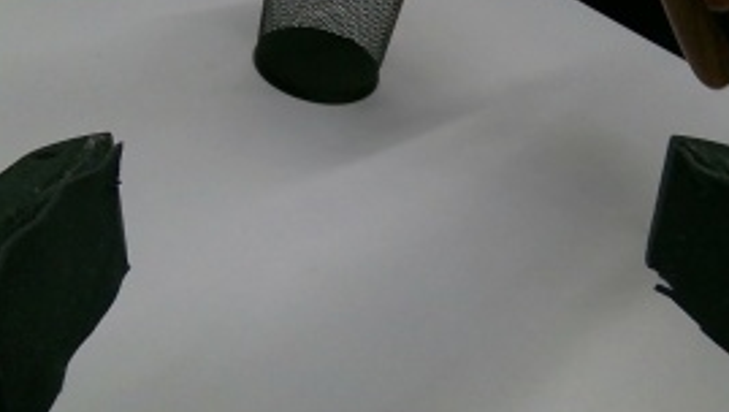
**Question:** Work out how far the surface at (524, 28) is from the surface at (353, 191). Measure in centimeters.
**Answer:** 29.4

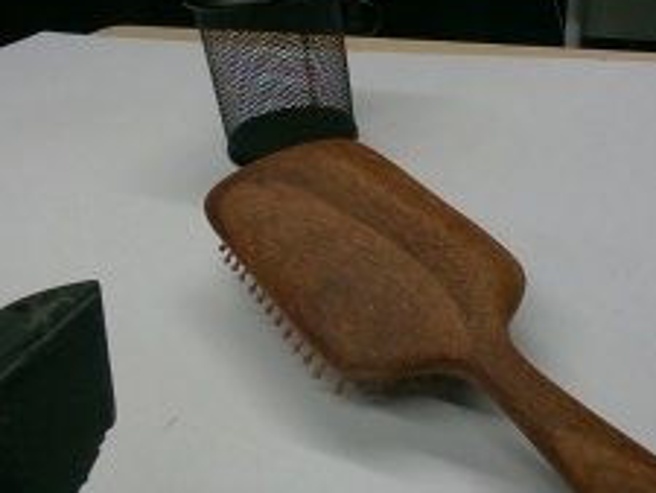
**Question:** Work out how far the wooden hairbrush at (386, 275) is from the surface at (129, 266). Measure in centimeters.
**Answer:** 15.3

